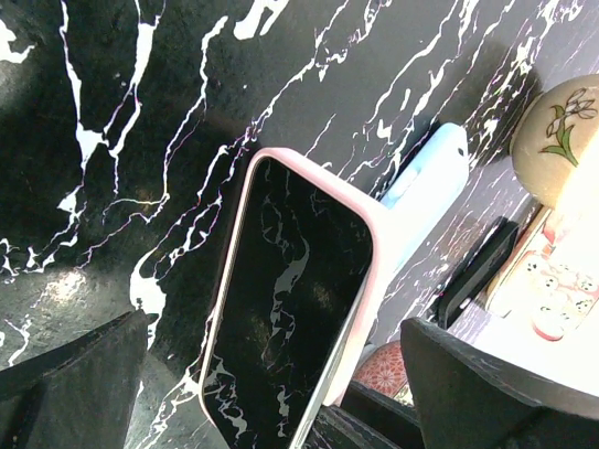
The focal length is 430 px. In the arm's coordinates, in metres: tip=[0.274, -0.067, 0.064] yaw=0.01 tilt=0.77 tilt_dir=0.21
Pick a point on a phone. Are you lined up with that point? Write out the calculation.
Phone: pixel (306, 276)
Where the gripper would land if lowered vertically: (185, 250)
Error right in the image ≈ 0.023 m
Error up in the image ≈ 0.004 m
Image right, in the arm's axes = (cos(yaw), sin(yaw)) = (cos(0.01), sin(0.01)) = (1.000, 0.010)
Image up, in the arm's axes = (-sin(yaw), cos(yaw)) = (-0.010, 1.000)
Move = error right · image right + error up · image up = 0.023 · (1.000, 0.010) + 0.004 · (-0.010, 1.000) = (0.023, 0.004) m
Target = tip + move = (0.274, -0.067) + (0.023, 0.004) = (0.297, -0.063) m
Length of the move = √(0.023² + 0.004²) = 0.023 m
Lined up (within 0.02 m)? 0.023 ≥ 0.02, so no
